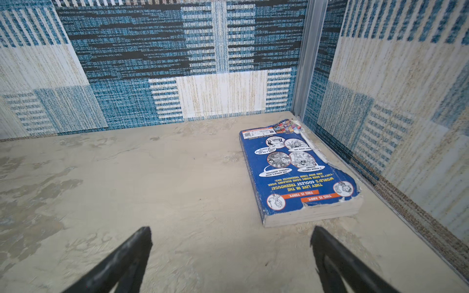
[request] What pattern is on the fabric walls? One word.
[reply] Striped
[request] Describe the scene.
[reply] A thick book with a blue cover lies on a pale, worn surface. Woven-looking panels in blue, white and dark tones stand behind it and to the right. Two dark gripper fingers reach in from the bottom edge.
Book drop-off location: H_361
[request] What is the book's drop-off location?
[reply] H_361
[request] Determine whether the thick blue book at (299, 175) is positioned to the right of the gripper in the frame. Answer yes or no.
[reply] Yes
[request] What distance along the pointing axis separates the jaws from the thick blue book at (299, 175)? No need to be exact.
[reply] 5 inches
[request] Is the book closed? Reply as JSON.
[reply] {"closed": true}
